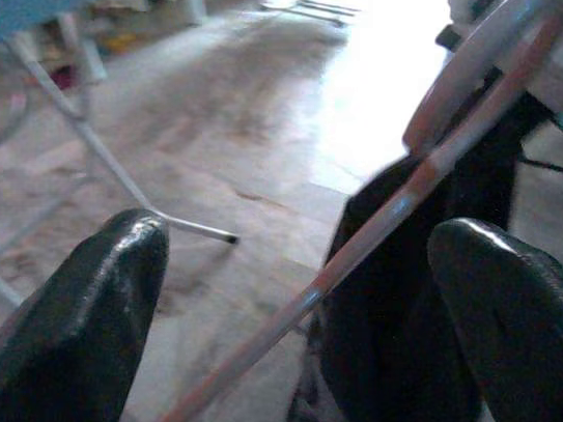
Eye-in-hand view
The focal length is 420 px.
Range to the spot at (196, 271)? 102.0 centimetres.
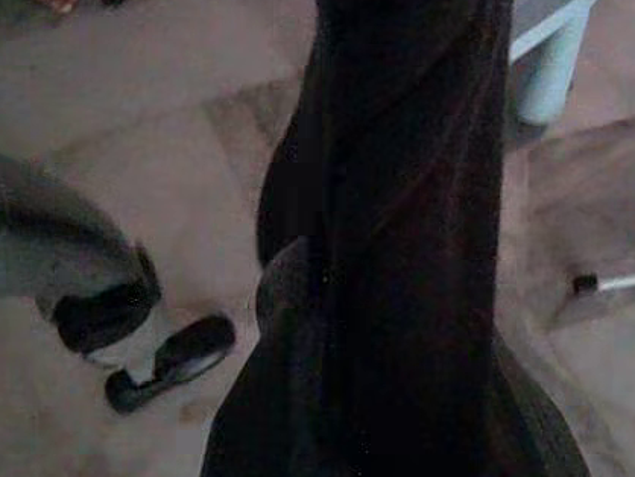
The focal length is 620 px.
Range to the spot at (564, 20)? 81.0 centimetres.
